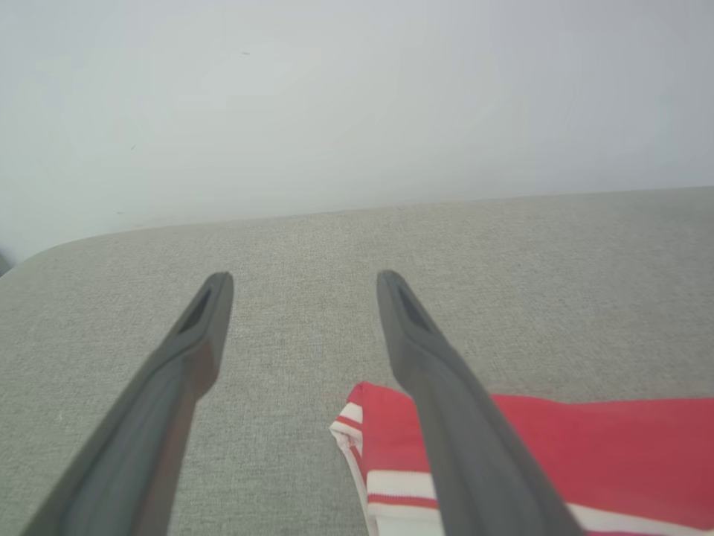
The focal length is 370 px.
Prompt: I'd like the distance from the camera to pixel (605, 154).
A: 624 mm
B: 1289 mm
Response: A

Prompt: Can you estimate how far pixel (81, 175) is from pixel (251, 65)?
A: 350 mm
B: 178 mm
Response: A

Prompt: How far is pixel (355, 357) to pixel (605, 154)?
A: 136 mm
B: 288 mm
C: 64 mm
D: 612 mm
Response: D

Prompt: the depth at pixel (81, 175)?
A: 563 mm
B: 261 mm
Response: A

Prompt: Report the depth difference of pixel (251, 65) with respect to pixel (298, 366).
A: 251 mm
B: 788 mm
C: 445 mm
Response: A

